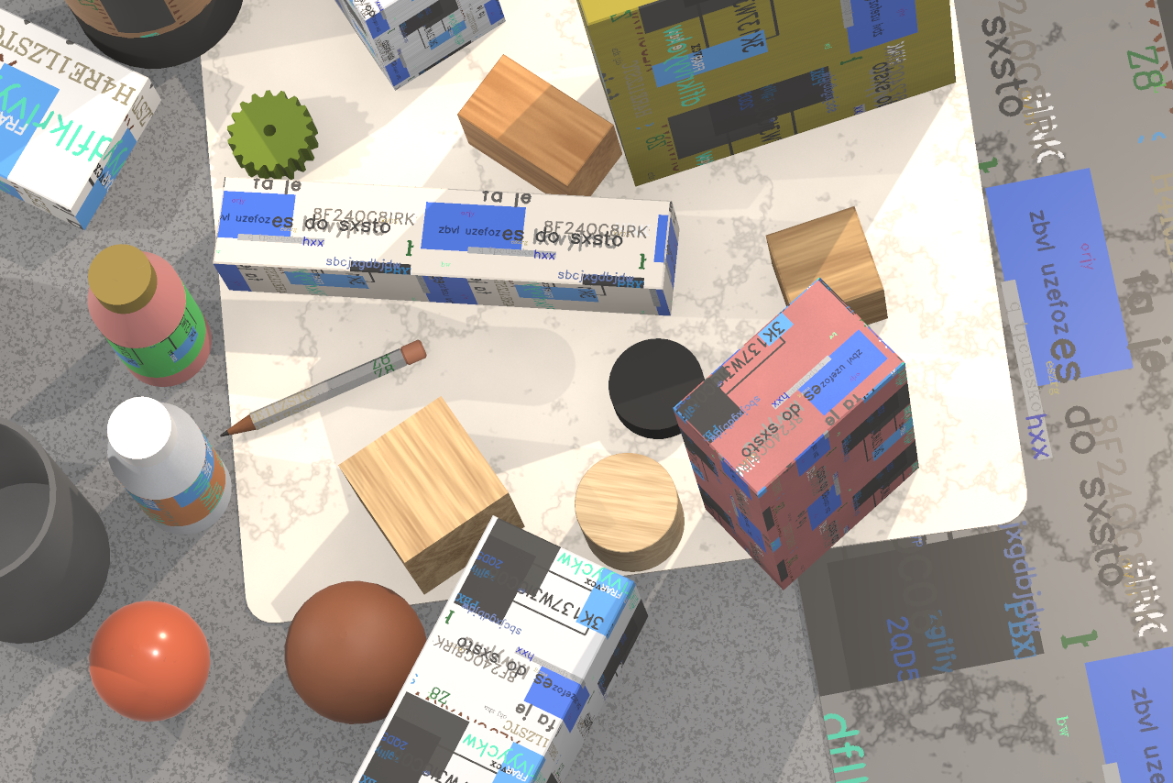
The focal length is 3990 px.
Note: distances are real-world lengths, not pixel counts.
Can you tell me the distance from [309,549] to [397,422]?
0.246ft

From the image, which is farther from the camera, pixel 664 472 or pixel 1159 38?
pixel 1159 38

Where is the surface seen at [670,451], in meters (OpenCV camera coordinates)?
(0.040, 0.029, 1.903)

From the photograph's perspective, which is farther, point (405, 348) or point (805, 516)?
point (405, 348)

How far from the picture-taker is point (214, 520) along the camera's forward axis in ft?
6.294

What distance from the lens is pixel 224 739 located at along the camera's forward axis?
188.7cm

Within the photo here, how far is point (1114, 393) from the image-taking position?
2.630 meters

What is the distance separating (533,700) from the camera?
180.7 cm

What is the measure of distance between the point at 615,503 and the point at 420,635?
0.110m

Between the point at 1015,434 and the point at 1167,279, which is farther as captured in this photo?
the point at 1167,279

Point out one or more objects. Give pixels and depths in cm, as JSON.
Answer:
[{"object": "box", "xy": [800, 433], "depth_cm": 173.0}, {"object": "gear", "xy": [272, 136], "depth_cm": 195.9}]

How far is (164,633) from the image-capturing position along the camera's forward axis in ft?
6.073

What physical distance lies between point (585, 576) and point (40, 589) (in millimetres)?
254

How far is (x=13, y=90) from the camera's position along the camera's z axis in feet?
6.462

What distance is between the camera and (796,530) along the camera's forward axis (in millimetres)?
1813

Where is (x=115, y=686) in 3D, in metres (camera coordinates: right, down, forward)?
(-0.219, 0.137, 1.851)

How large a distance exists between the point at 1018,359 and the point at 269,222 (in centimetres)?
84.9

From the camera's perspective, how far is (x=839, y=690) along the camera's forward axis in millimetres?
2590
